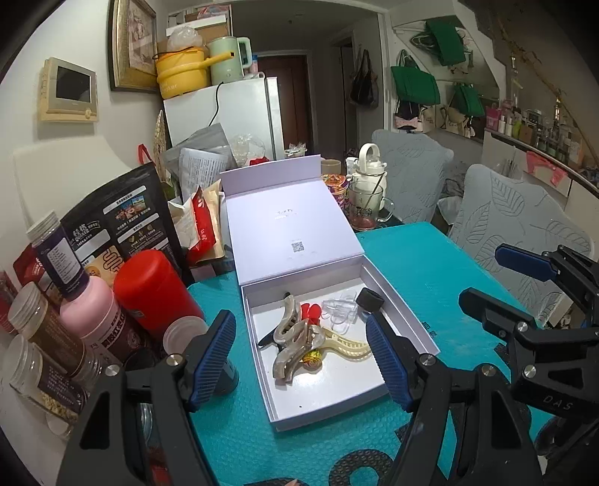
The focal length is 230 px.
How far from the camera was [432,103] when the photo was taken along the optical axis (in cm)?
137.4

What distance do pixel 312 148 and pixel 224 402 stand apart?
13.172ft

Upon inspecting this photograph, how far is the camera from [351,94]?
1821 mm

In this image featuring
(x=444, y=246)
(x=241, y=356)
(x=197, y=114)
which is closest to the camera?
(x=241, y=356)

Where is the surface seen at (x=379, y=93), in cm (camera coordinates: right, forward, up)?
(71.9, 157.8, 140.9)

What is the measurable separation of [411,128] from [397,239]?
1.626 meters

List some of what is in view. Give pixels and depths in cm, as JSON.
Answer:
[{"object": "teal table mat", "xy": [419, 261], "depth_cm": 43.5}]

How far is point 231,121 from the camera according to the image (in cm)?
84.0

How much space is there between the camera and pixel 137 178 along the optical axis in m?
0.298

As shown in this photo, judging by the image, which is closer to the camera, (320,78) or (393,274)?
(393,274)

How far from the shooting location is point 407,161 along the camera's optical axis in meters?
0.779

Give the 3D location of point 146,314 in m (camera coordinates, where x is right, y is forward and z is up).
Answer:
(-0.208, 0.257, -0.085)

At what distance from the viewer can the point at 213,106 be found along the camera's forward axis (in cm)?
77.1

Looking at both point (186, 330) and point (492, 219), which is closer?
point (186, 330)

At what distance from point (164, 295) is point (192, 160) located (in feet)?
1.224

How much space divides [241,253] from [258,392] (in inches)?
8.98

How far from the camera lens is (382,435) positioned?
7.92 inches

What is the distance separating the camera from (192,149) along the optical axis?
49.6 centimetres
